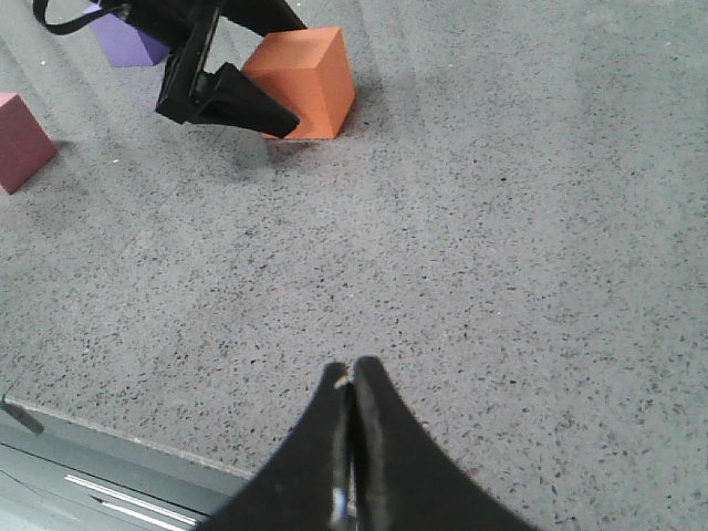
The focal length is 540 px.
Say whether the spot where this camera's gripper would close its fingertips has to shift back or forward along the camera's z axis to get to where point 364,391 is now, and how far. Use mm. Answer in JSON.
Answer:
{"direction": "back", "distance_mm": 20}

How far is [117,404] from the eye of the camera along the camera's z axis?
28.7 centimetres

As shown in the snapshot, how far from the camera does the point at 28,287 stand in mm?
368

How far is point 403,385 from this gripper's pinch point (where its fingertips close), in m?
0.150

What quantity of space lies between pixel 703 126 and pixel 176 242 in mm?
346

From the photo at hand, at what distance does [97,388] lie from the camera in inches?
11.68

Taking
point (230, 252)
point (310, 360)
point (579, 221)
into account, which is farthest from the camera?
point (230, 252)

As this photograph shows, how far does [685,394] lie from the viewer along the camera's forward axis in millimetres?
231

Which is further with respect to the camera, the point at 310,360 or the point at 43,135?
the point at 43,135

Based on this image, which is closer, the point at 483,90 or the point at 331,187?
the point at 331,187

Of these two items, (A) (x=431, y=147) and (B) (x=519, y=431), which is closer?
(B) (x=519, y=431)

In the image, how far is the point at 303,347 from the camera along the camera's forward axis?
288mm

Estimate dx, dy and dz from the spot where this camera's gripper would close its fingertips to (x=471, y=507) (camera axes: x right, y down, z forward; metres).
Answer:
(0.011, -0.002, -0.052)

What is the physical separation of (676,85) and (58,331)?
435 millimetres

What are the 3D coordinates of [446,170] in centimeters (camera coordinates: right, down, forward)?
(6.4, -5.5, 36.5)

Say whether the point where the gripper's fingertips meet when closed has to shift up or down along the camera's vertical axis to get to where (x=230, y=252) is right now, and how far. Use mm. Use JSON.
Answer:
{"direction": "up", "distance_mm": 32}

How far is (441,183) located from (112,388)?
23.1 centimetres

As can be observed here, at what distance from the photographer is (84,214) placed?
1.360 ft

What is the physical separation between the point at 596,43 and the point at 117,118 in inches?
16.55

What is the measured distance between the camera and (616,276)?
0.916ft

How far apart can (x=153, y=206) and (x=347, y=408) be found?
350mm

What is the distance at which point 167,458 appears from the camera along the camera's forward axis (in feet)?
0.875

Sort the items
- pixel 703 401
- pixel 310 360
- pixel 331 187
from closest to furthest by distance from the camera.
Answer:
pixel 703 401 < pixel 310 360 < pixel 331 187

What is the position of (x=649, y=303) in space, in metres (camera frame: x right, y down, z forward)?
(0.144, 0.025, 0.265)

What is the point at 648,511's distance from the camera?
0.204 metres

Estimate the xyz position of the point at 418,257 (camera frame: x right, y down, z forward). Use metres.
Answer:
(0.040, 0.003, 0.316)

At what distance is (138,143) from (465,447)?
377 millimetres
